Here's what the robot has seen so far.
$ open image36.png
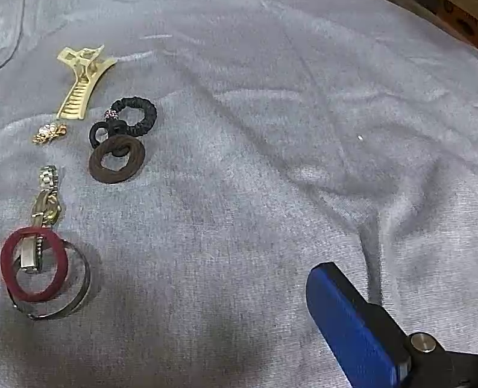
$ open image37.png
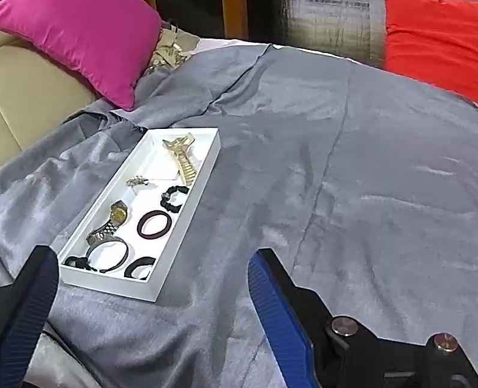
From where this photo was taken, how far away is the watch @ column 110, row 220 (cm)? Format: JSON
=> {"answer_cm": 52.3}
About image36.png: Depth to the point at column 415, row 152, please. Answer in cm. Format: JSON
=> {"answer_cm": 31.1}
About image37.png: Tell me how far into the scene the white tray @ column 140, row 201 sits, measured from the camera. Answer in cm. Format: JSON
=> {"answer_cm": 56.1}
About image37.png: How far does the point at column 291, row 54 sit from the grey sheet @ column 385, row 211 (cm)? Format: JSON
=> {"answer_cm": 54.7}
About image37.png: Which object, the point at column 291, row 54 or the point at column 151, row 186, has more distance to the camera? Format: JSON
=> {"answer": "point at column 291, row 54"}
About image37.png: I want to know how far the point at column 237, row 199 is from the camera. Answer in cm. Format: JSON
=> {"answer_cm": 56.4}
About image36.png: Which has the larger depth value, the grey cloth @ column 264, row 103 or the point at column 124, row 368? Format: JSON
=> {"answer": "grey cloth @ column 264, row 103"}
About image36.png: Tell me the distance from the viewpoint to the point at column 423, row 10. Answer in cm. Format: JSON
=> {"answer_cm": 88.9}
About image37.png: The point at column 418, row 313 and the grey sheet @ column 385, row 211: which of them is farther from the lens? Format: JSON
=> {"answer": "grey sheet @ column 385, row 211"}
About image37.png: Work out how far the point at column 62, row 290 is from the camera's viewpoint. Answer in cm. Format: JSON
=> {"answer_cm": 44.1}
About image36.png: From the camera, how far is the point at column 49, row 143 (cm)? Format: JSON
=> {"answer_cm": 31.5}
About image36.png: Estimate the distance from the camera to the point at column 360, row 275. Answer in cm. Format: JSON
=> {"answer_cm": 22.0}
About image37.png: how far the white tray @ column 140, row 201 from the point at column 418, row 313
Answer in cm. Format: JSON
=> {"answer_cm": 43.0}
